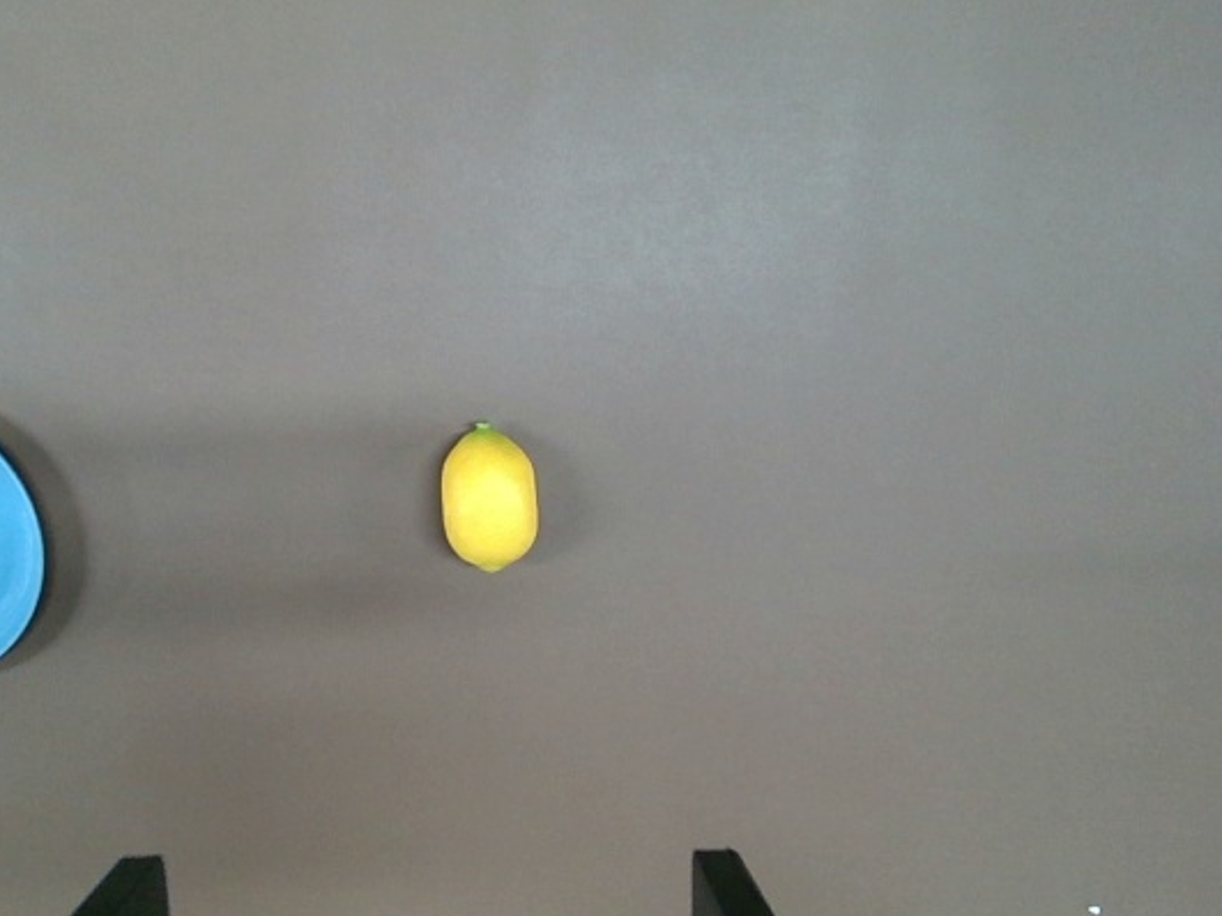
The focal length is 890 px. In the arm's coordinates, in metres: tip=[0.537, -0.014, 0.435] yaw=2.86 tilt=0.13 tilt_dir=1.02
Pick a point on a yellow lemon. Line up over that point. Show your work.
Yellow lemon: pixel (489, 479)
Going straight down, the gripper lands at: (487, 488)
Offset right in the picture ≈ 0.001 m
Offset up in the picture ≈ 0.006 m
Picture right, in the arm's axes = (cos(yaw), sin(yaw)) = (cos(2.86), sin(2.86)) = (-0.961, 0.278)
Picture up, in the arm's axes = (-sin(yaw), cos(yaw)) = (-0.278, -0.961)
Move = offset right × picture right + offset up × picture up = 0.001 × (-0.961, 0.278) + 0.006 × (-0.278, -0.961) = (-0.003, -0.005) m
Target = tip + move = (0.537, -0.014) + (-0.003, -0.005) = (0.534, -0.019) m
Distance to move = √((-0.003)² + (-0.005)²) = 0.006 m
Lined up already (within 0.02 m)? 0.006 < 0.02, so yes
